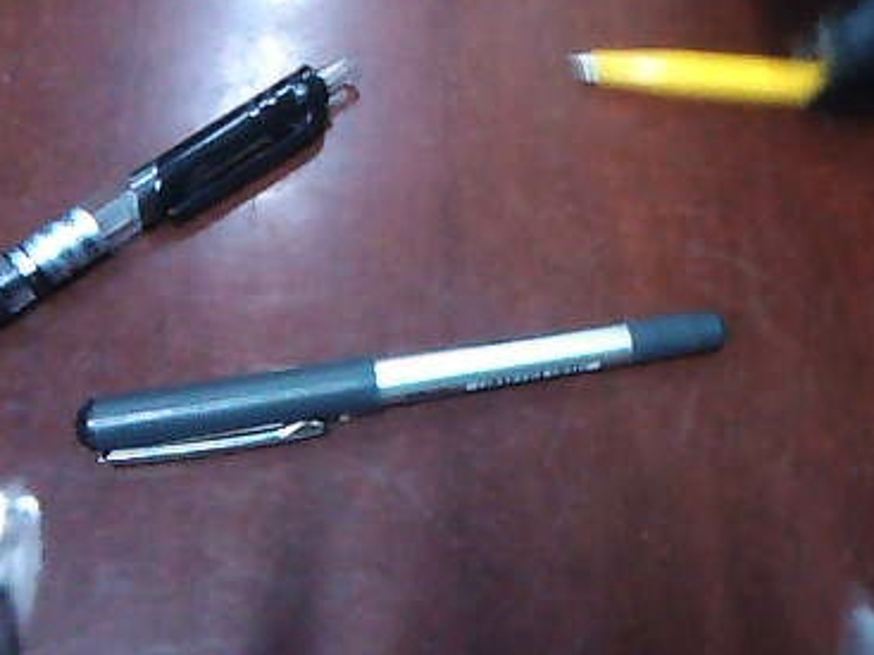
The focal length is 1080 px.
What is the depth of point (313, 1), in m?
0.287
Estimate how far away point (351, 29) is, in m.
0.284
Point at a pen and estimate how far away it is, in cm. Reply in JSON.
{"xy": [284, 117], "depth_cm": 25.9}
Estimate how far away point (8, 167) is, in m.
0.254
